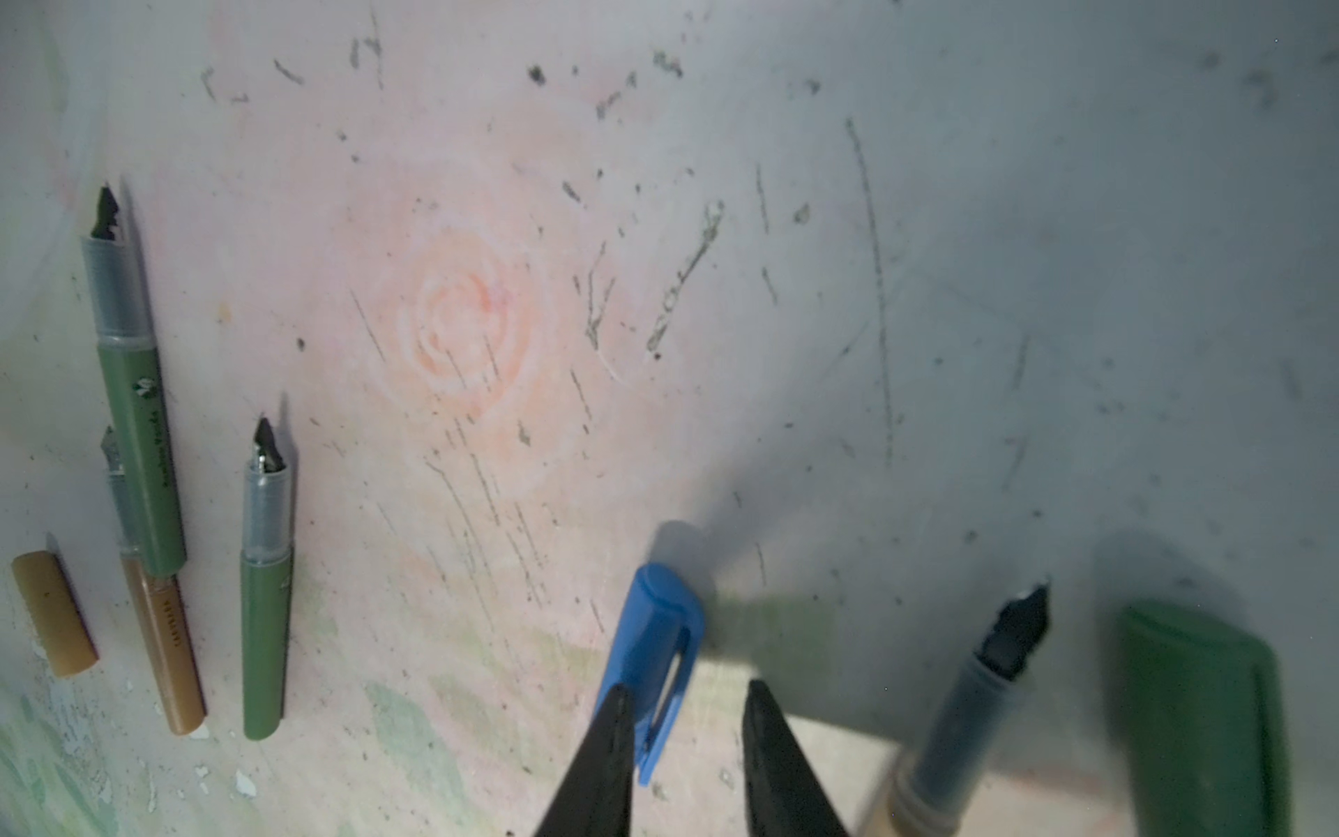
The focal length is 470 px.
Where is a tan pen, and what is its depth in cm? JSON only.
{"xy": [155, 594], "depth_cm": 17.8}
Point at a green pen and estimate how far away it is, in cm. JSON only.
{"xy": [267, 507], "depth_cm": 13.7}
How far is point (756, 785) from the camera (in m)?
0.077
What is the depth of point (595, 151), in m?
0.088
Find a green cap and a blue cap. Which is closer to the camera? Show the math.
Green cap: pixel (1201, 672), depth ~ 6.2 cm
Blue cap: pixel (662, 623), depth ~ 9.6 cm
Depths: 6.2 < 9.6
Answer: green cap
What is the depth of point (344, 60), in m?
0.104
